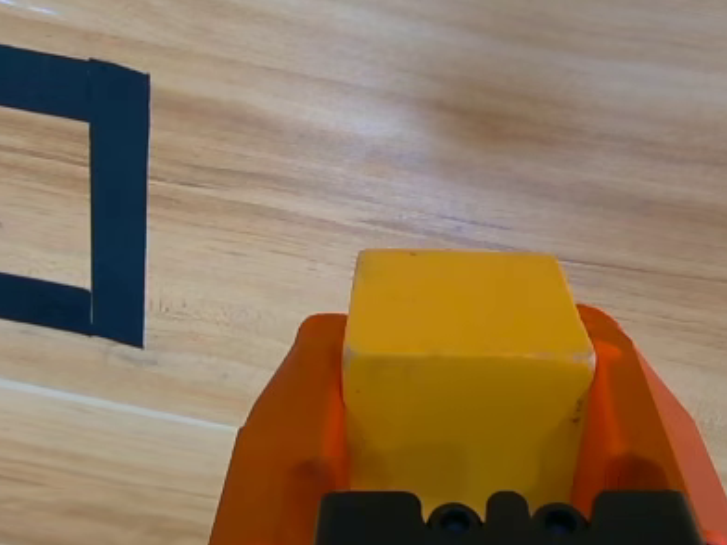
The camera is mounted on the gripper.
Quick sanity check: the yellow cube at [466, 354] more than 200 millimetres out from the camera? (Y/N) N
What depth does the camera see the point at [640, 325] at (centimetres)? About 24.4 centimetres
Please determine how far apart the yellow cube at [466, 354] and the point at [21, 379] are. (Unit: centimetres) About 23.7 centimetres
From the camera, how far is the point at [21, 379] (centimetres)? About 29.5 centimetres
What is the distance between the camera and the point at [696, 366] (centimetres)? About 24.7 centimetres
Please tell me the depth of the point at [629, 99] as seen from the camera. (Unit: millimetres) About 215 millimetres
